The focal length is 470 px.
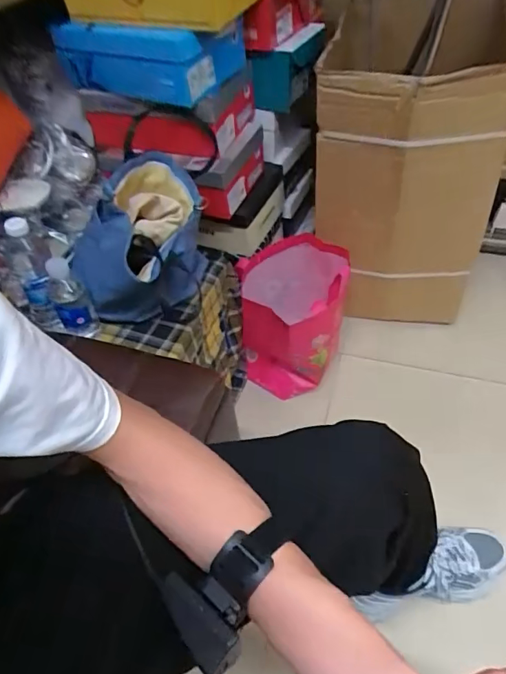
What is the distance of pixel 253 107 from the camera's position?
1065mm

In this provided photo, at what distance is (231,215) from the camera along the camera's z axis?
40.71 inches

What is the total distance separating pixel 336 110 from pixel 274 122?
0.724 ft

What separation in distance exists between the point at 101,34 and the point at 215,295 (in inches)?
21.13

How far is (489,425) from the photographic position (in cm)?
103.8

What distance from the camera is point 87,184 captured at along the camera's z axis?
1.069m

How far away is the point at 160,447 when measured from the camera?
0.366 meters

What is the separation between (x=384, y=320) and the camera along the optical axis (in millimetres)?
1259

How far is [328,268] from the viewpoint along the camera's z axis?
102.1cm

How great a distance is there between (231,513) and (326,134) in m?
0.823

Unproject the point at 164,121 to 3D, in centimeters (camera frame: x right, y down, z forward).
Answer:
(-18.0, -43.8, 94.8)

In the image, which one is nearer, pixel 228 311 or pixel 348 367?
pixel 228 311

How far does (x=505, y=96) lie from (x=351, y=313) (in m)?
0.593

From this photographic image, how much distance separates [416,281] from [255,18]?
66.5 cm

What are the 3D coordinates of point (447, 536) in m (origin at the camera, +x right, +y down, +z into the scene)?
(0.337, 0.345, 0.804)

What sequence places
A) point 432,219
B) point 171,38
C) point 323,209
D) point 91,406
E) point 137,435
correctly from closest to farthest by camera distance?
point 91,406 → point 137,435 → point 171,38 → point 432,219 → point 323,209

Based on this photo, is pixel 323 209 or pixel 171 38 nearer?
pixel 171 38

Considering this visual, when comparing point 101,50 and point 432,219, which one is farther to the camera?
point 432,219

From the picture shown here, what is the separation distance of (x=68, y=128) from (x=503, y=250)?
3.930 ft

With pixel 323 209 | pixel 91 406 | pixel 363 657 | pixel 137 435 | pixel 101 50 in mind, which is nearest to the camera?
pixel 363 657

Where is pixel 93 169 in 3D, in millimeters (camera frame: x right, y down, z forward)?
(-366, -385, 1068)

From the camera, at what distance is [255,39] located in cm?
96.4

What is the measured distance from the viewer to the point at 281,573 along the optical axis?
12.52 inches
